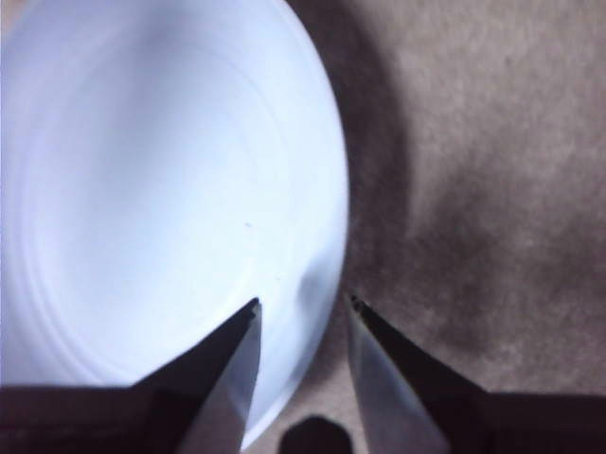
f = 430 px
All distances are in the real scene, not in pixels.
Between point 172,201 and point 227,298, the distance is 46 mm.
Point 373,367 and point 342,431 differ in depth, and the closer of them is point 373,367.
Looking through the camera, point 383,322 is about 113 mm away.
